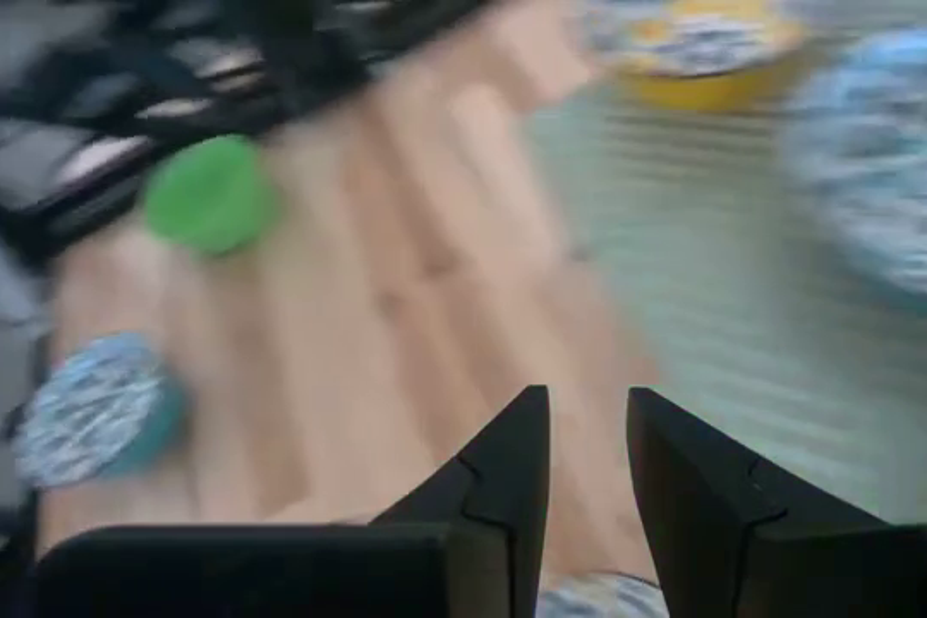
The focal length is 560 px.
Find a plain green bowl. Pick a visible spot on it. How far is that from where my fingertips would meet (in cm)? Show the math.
Where the fingertips would meet: pixel (589, 408), depth ≈ 10.9 cm
Plain green bowl: pixel (198, 172), depth ≈ 54.8 cm
Ahead = object depth - fingertip depth = 54.8 - 10.9 = 43.9 cm
Right of the fingertips ≈ -34.4 cm
Down from the fingertips ≈ -15.9 cm
Total distance = √(ahead² + right² + down²) = √(43.9² + (-34.4)² + (-15.9)²) = 58.0 cm
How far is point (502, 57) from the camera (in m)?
0.549
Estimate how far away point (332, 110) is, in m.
0.585
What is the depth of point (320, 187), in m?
0.535
